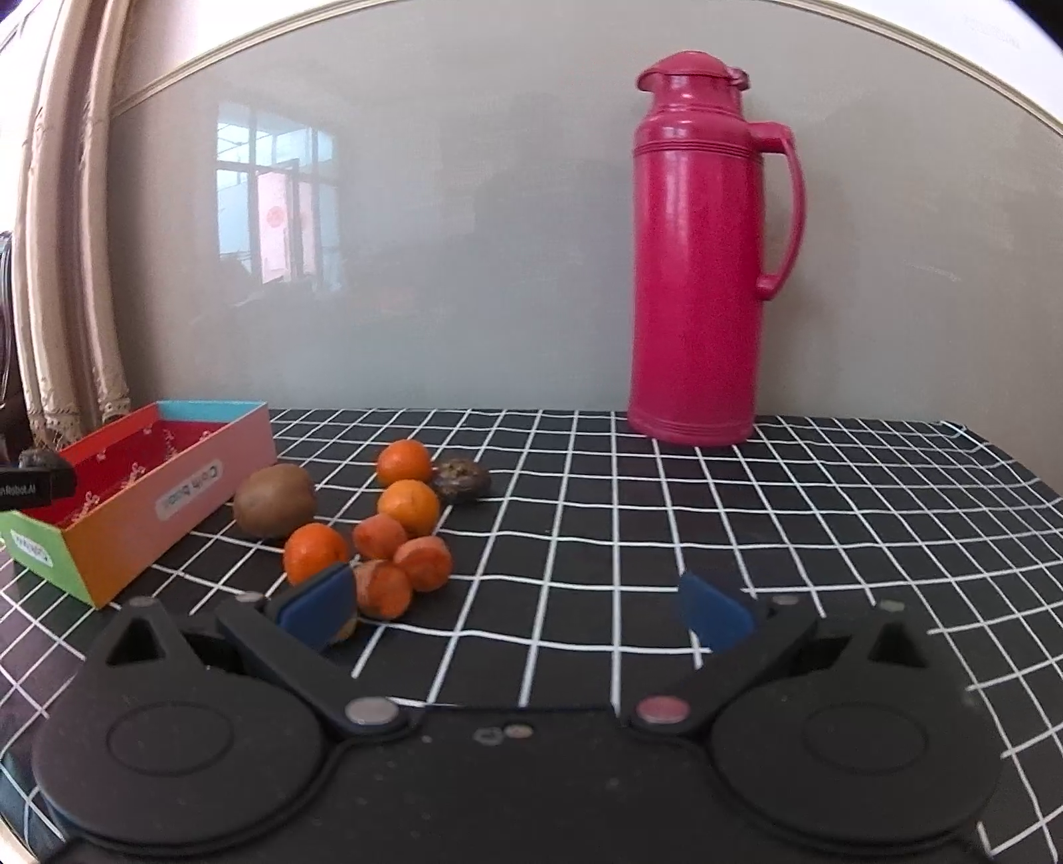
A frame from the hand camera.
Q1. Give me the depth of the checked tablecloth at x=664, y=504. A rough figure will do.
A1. Roughly 353 millimeters.

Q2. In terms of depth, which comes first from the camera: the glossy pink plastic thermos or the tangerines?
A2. The tangerines.

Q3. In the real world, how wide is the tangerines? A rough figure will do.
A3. Roughly 38 millimeters.

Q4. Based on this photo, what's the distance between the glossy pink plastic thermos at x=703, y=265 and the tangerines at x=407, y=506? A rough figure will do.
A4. Roughly 325 millimeters.

